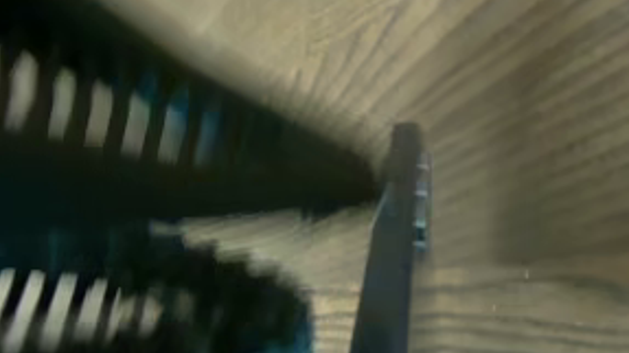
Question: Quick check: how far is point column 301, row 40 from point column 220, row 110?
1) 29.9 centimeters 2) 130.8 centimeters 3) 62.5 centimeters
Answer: 1

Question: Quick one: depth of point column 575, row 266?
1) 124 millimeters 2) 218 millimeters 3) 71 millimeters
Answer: 2

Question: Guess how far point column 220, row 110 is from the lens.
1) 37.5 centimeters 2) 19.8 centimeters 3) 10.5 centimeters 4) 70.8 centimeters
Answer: 3

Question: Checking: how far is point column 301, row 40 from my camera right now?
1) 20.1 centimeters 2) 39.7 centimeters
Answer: 2

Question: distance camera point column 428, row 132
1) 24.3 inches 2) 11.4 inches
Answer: 2

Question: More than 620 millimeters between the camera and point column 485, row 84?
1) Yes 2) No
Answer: 2

